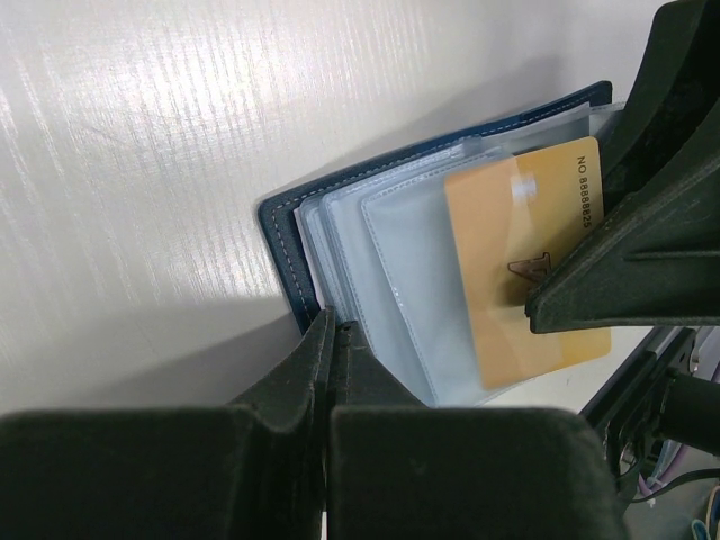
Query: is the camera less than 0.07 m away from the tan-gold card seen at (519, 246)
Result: No.
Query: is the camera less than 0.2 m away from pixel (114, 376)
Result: Yes.
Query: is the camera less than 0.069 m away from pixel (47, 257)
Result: No.
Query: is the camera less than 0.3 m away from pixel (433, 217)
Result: Yes.
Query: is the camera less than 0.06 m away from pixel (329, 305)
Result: No.
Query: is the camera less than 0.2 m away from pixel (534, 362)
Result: Yes.
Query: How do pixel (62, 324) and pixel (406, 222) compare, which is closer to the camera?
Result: pixel (62, 324)
